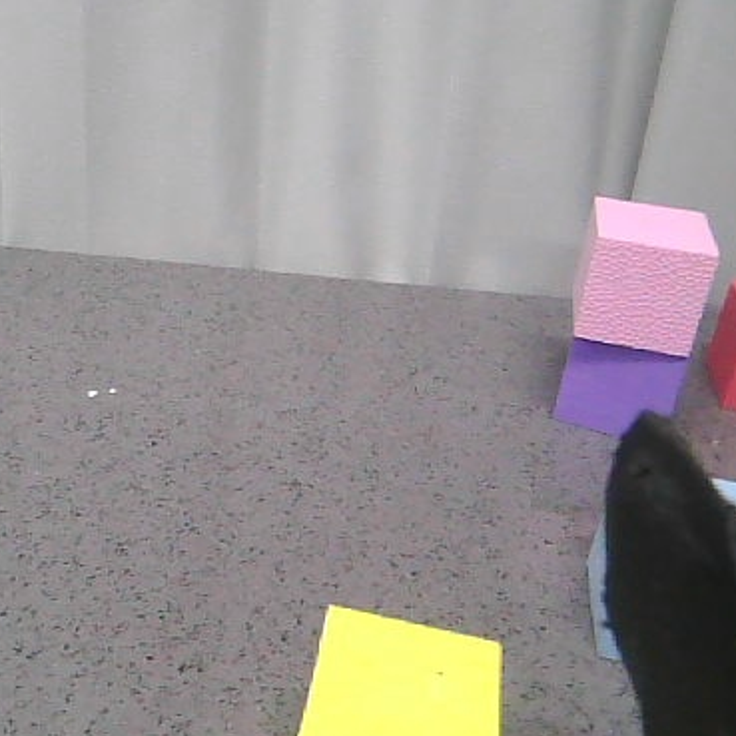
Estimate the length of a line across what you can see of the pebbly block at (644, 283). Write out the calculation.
Real span ≈ 8.1 cm
Edge pixels: (633, 348), (658, 206)
Apparent span = √((658 − 633)² + (348 − 206)²) = 144 px
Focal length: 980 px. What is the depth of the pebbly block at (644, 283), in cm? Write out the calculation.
Distance from the camera = focal length × real span ÷ apparent span = 980 × 8.1 ÷ 144 = 55.1 cm
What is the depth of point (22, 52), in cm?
64.8
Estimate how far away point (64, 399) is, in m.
0.547
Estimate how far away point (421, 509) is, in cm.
48.7
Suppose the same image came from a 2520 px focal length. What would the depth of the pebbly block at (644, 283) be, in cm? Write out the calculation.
Distance from the camera = focal length × real span ÷ apparent span = 2520 × 8.1 ÷ 144 = 141.8 cm
